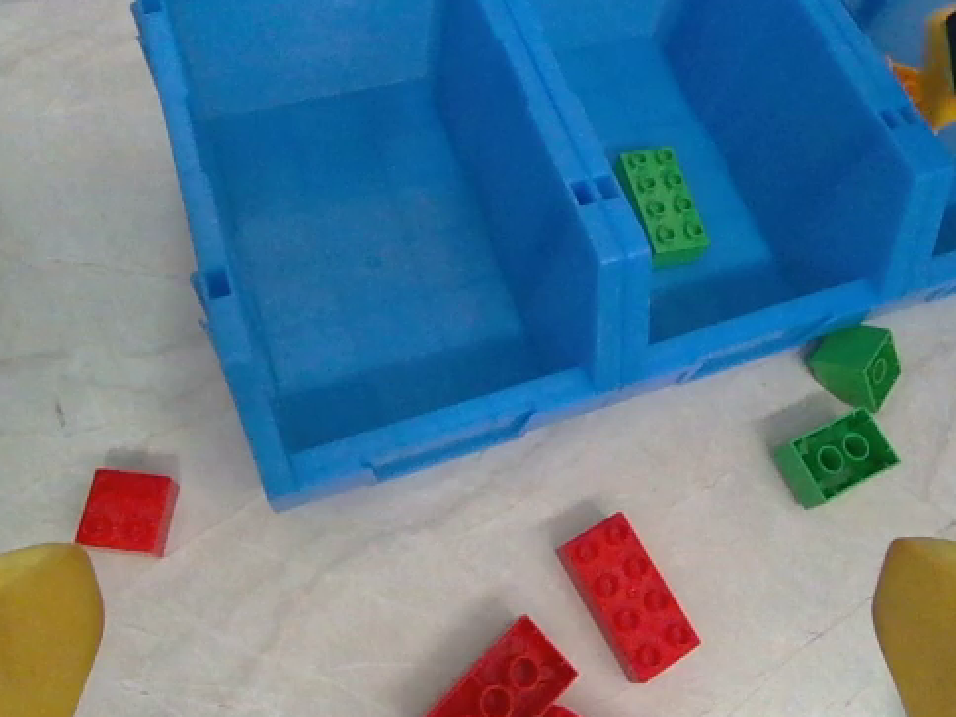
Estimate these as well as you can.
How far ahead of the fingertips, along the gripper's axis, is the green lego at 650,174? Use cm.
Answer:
34.4
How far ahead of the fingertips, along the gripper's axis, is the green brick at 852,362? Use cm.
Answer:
26.5
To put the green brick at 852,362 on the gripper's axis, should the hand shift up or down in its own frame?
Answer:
down
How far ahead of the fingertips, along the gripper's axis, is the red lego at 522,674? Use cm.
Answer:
14.7
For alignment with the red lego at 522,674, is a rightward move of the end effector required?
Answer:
yes
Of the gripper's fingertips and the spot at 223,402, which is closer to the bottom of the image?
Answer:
the gripper's fingertips
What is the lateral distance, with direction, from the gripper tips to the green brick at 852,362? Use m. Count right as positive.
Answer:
+0.188
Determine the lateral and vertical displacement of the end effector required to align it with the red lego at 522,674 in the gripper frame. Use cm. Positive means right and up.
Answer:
(+1.7, -20.7)
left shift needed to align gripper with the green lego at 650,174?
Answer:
no
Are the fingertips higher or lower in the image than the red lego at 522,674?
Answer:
higher
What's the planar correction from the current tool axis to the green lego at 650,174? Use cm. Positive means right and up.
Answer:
(+9.5, -5.7)
